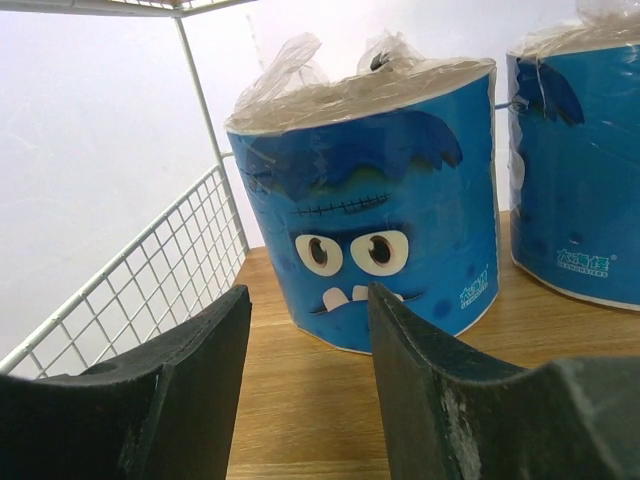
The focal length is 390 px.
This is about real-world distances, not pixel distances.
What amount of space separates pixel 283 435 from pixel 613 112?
162mm

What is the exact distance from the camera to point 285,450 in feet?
0.454

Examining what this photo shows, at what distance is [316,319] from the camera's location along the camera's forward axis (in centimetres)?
17.7

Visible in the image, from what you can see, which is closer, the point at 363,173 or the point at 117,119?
the point at 363,173

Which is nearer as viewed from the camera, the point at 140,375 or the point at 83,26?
the point at 140,375

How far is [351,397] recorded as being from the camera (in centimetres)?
15.2

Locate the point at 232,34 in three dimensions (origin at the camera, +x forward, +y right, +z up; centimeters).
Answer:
(49.6, -11.5, 26.5)

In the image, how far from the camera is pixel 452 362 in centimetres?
7.4

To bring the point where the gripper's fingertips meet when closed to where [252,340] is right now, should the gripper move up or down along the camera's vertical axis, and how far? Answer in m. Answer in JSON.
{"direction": "down", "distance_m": 0.029}

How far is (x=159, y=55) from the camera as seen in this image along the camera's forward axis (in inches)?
16.97

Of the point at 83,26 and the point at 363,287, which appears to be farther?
the point at 83,26

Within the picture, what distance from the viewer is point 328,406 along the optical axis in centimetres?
15.1

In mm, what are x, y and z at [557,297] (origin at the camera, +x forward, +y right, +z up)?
(176, 106, -25)

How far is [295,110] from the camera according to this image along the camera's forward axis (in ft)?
0.454

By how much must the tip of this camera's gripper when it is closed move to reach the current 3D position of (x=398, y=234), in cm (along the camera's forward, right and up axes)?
(-0.8, 3.3, 2.2)

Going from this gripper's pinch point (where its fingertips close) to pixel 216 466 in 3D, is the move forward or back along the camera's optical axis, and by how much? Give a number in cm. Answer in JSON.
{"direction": "back", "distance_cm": 5.0}

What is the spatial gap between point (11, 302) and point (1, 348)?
1.74 inches

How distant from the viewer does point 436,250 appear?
14.7cm

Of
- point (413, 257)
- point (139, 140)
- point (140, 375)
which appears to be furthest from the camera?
point (139, 140)

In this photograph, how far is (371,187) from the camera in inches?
5.22

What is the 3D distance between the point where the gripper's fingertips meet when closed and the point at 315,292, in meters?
0.018

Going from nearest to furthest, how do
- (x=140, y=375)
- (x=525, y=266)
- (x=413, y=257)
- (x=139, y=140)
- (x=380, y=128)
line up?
(x=140, y=375)
(x=380, y=128)
(x=413, y=257)
(x=525, y=266)
(x=139, y=140)

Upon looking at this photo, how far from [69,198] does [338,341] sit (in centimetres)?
34.7

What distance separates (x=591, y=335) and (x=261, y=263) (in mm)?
185

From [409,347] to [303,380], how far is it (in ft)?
0.304

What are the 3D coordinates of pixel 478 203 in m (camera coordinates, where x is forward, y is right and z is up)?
(0.151, 0.060, 0.015)
